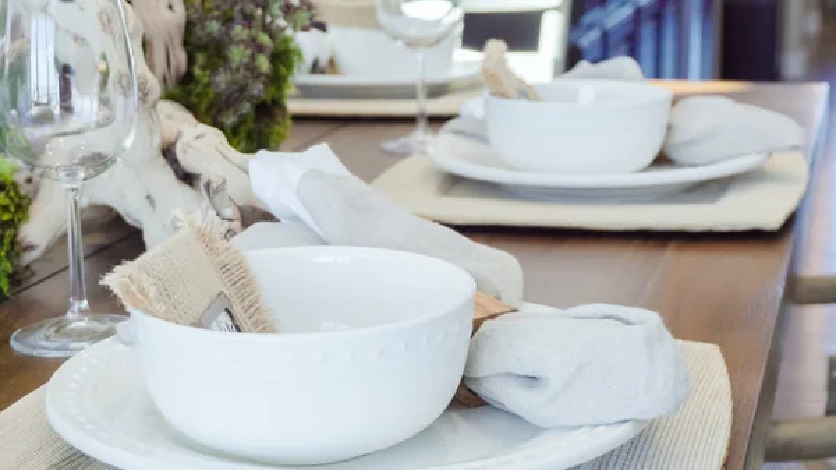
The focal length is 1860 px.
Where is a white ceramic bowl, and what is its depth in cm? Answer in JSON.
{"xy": [581, 127], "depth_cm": 146.4}
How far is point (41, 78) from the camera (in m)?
1.14
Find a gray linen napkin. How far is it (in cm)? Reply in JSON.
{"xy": [694, 120], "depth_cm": 153.1}
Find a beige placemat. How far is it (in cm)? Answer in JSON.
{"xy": [459, 96], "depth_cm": 204.8}
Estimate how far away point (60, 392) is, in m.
1.01
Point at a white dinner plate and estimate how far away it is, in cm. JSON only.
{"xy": [641, 184], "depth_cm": 145.4}
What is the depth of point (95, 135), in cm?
117.0
